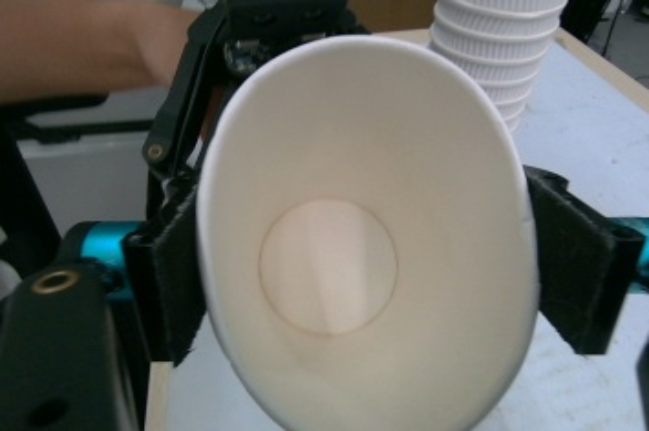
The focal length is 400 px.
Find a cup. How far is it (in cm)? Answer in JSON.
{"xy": [337, 267], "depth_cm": 13.6}
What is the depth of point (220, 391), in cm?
23.7
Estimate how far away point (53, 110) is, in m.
0.371
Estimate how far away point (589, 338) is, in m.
0.077
